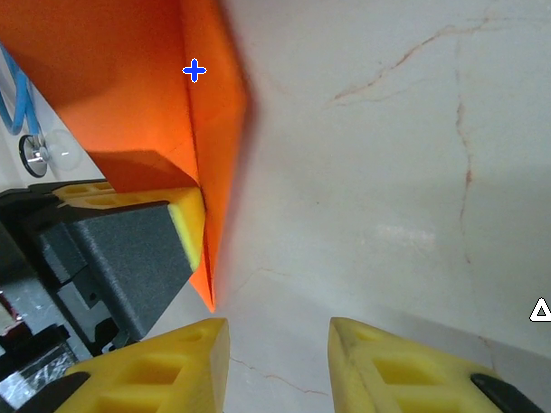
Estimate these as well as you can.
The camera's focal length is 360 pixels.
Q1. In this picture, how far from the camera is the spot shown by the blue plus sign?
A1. 5.5 inches

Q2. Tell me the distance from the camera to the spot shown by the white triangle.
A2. 3.4 inches

